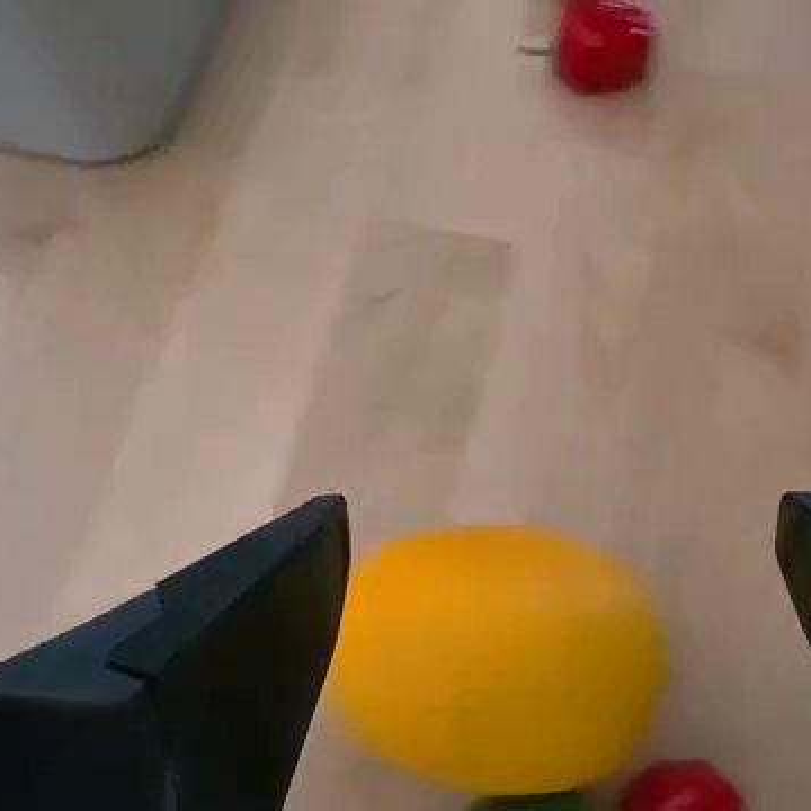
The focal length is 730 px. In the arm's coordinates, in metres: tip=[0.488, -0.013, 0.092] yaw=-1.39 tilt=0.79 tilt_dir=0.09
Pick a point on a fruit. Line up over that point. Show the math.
Fruit: pixel (501, 654)
Going straight down, the gripper lands at: (529, 591)
Offset right in the image ≈ -0.006 m
Offset up in the image ≈ -0.012 m
Image right, in the arm's axes = (cos(yaw), sin(yaw)) = (cos(-1.39), sin(-1.39)) = (0.180, -0.984)
Image up, in the arm's axes = (-sin(yaw), cos(yaw)) = (0.984, 0.180)
Move = offset right · image right + offset up · image up = -0.006 · (0.180, -0.984) + (-0.012) · (0.984, 0.180) = (-0.013, 0.004) m
Goal = tip + move = (0.488, -0.013) + (-0.013, 0.004) = (0.475, -0.009) m
Distance to move = √((-0.013)² + 0.004²) = 0.014 m
Lined up to begin with (within 0.02 m)? 0.014 < 0.02, so yes
